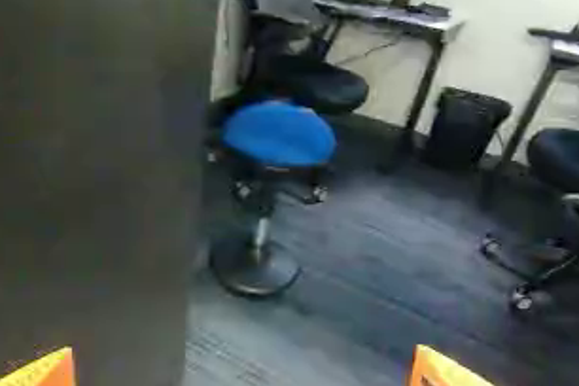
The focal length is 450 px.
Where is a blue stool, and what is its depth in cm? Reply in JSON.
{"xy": [277, 139], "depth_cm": 126.3}
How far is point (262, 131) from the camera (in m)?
1.27
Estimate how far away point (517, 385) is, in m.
1.37
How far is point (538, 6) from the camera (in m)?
2.26
